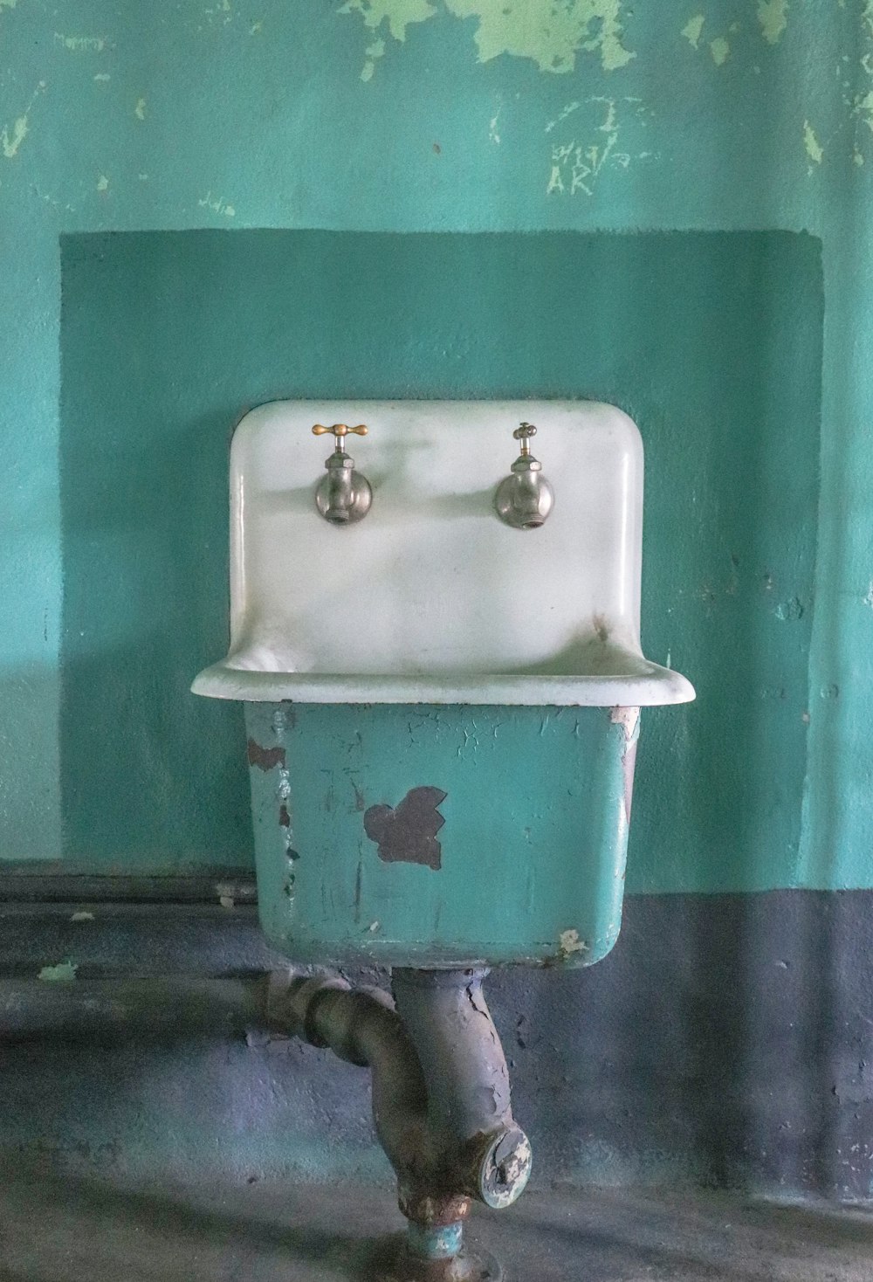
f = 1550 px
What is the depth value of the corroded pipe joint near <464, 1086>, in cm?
183.8 centimetres.
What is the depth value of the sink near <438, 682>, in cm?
169.6 centimetres.
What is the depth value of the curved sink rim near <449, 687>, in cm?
169.3 centimetres.
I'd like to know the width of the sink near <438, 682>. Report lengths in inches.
21.9 inches.
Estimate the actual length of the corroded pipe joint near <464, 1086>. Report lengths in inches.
11.2 inches.
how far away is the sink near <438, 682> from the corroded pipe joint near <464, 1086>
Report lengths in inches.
19.8 inches.
